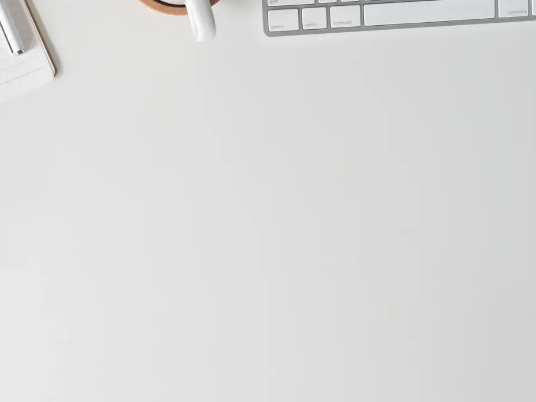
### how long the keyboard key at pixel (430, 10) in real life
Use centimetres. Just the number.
9.1

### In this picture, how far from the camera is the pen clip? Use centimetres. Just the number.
54.6

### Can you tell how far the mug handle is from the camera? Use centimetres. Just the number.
48.9

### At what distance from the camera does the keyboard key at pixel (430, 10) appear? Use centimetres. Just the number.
55.4

